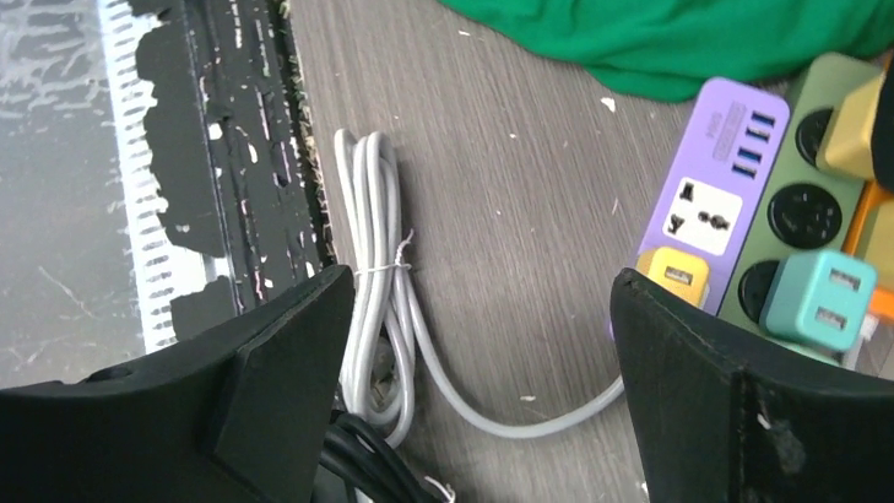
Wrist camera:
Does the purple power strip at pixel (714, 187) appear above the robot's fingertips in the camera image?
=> yes
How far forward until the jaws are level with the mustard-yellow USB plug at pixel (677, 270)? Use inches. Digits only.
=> 2
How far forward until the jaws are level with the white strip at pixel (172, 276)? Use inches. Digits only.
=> 4
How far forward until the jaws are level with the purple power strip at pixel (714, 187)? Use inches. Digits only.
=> 4
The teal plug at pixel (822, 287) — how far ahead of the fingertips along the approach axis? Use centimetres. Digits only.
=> 4
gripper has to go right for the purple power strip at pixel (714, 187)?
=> yes
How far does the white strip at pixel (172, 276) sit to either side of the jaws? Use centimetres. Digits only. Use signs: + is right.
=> -20
